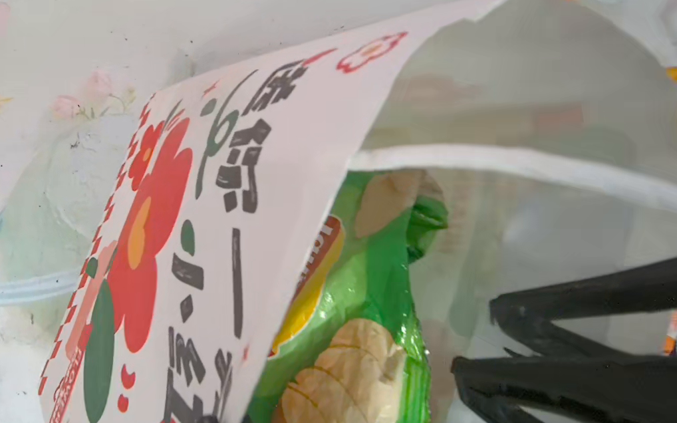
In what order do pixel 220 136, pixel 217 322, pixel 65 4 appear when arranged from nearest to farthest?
pixel 217 322 < pixel 220 136 < pixel 65 4

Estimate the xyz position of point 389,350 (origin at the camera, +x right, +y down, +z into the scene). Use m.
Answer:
(0.018, 0.052, 0.194)

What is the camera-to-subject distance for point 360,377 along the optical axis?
0.628ft

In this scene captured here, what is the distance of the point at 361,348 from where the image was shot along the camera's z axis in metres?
0.196

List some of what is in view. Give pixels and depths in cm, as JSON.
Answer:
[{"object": "paper bag", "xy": [196, 231], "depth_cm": 12.3}]

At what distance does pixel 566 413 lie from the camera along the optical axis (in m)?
0.132

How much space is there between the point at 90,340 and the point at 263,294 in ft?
0.371

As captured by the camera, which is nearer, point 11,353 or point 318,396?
point 318,396

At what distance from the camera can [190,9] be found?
0.424 m

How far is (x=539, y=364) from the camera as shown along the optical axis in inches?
5.43

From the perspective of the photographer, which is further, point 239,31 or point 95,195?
point 239,31

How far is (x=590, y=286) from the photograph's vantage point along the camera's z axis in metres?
0.162

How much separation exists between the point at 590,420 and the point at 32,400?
358mm

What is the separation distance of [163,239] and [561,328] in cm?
13.8

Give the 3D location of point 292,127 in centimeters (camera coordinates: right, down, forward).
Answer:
(-1.2, -1.9, 10.9)

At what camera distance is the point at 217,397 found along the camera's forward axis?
93 mm

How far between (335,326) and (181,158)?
0.100m

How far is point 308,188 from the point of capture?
0.096m
